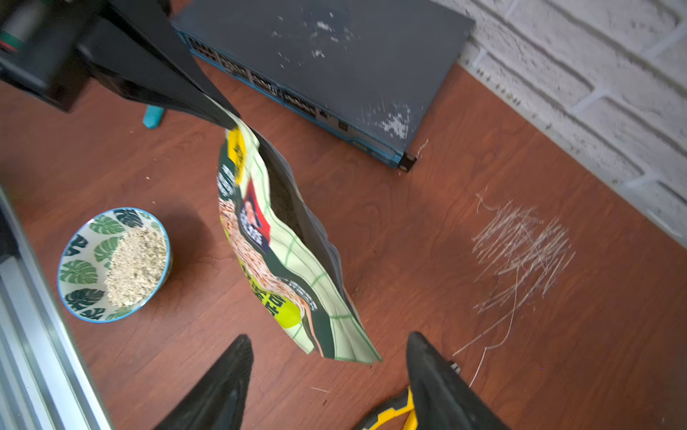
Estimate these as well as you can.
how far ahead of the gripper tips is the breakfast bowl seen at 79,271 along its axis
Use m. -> It's 0.163 metres.
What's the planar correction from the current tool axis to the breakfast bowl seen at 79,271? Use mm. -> Move the gripper 303 millimetres to the left and 102 millimetres down.
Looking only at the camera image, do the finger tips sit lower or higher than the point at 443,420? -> The finger tips are higher in the camera image.
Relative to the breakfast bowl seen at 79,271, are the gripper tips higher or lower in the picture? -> In the picture, the gripper tips appear lower than the breakfast bowl seen at 79,271.
